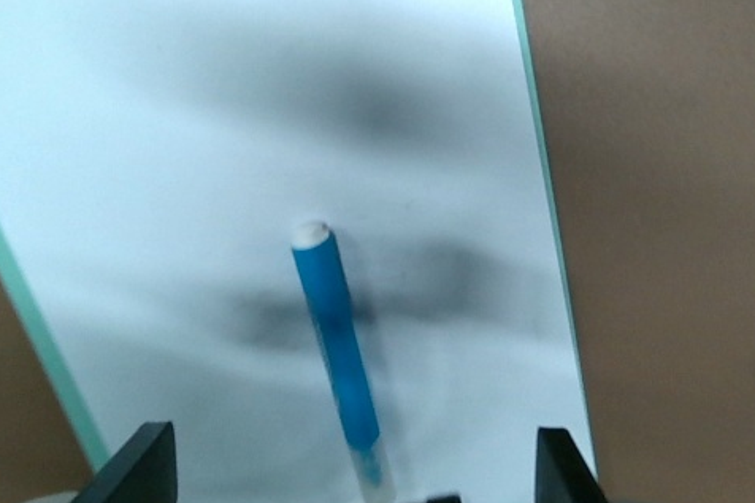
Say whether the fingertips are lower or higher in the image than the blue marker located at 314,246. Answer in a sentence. In the image, the fingertips appear lower than the blue marker located at 314,246.
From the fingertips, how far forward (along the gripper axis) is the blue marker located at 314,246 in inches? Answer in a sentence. The approach-axis offset between the TCP and the blue marker located at 314,246 is 2.8 in.
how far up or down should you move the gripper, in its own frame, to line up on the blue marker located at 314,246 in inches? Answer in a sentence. The up/down offset of the blue marker located at 314,246 from the tool axis, in the gripper's own frame, is 1.6 in up.
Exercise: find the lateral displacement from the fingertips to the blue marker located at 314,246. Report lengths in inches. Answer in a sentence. The sideways correction needed to align the end effector with the blue marker located at 314,246 is 0.8 in to the left.
